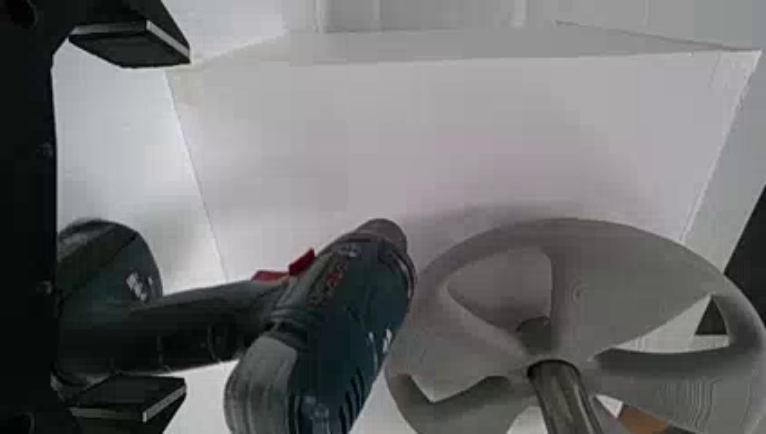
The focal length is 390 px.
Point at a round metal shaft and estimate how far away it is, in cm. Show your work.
Location: (553, 375)
Opposite edges: (543, 409), (585, 392)
Apparent size = √((585 - 543)² + (409 - 392)²) = 45 px
True size ≈ 3.4 cm
Distance = focal length × true size / apparent size = 390 × 3.4 / 45 = 29.5 cm
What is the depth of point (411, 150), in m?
0.30
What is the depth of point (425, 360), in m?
0.32
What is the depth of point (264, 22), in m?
0.47
